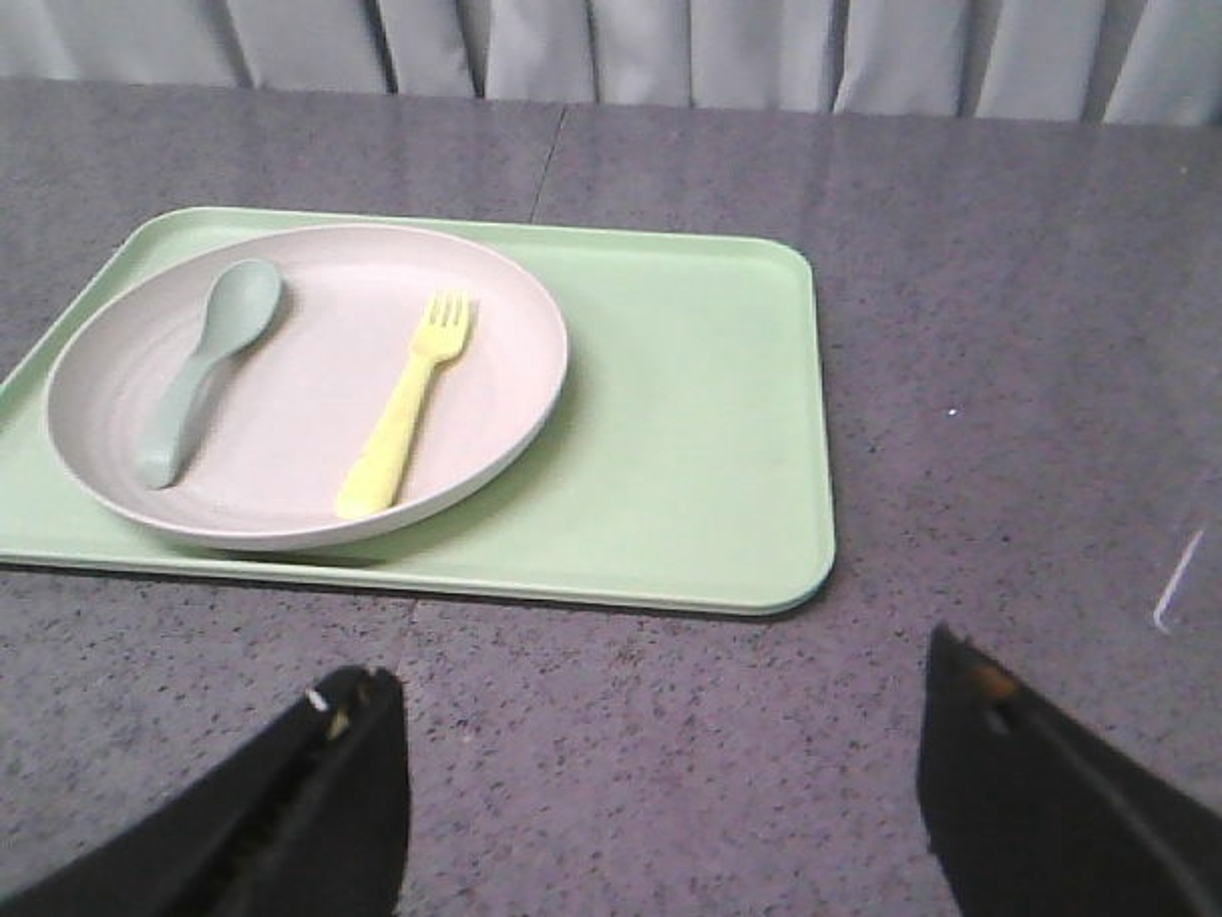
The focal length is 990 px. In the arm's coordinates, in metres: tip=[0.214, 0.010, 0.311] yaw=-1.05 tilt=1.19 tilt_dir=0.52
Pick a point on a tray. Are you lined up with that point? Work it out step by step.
Tray: at (684, 423)
Going straight down, the gripper lands: below the image
Offset right in the image ≈ 0.014 m
Offset up in the image ≈ 0.286 m
Image right, in the arm's axes = (cos(yaw), sin(yaw)) = (cos(-1.05), sin(-1.05)) = (0.498, -0.867)
Image up, in the arm's axes = (-sin(yaw), cos(yaw)) = (0.867, 0.498)
Move = offset right × image right + offset up × image up = 0.014 × (0.498, -0.867) + 0.286 × (0.867, 0.498) = (0.255, 0.130) m
Goal = tip + move = (0.214, 0.010) + (0.255, 0.130) = (0.469, 0.140) m
Distance to move = √(0.255² + 0.130²) = 0.286 m
Lined up (within 0.02 m)? 0.286 ≥ 0.02, so no
